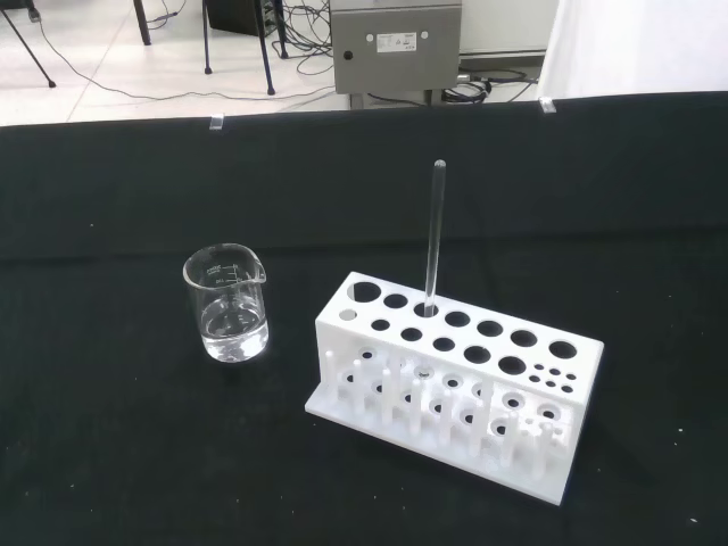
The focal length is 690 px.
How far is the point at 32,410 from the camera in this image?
0.635 metres

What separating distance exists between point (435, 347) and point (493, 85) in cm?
238.8

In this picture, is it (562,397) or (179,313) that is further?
(179,313)

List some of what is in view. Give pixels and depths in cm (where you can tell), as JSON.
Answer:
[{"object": "nearby beaker", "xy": [228, 305]}, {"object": "white test tube rack", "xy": [456, 381], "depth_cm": 58.9}, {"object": "upright glass rod", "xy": [432, 236]}]

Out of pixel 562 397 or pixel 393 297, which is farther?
pixel 393 297

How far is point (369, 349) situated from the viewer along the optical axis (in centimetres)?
58.7

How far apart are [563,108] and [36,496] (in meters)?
0.857

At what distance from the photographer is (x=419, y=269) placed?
0.775m

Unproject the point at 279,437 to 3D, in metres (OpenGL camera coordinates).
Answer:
(-0.077, -0.142, -0.606)

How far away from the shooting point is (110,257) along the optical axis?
2.632 feet

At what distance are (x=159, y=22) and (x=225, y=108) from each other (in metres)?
0.985

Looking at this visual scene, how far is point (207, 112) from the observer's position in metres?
2.635

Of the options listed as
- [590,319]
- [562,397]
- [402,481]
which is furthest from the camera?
[590,319]

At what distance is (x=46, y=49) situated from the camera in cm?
312.3

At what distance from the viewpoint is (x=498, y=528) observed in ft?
1.760

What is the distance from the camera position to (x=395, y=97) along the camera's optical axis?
2.685 meters

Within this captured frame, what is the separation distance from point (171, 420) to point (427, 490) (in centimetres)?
23.5

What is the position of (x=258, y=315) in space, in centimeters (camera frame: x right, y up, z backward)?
(-10.4, -4.0, -66.2)
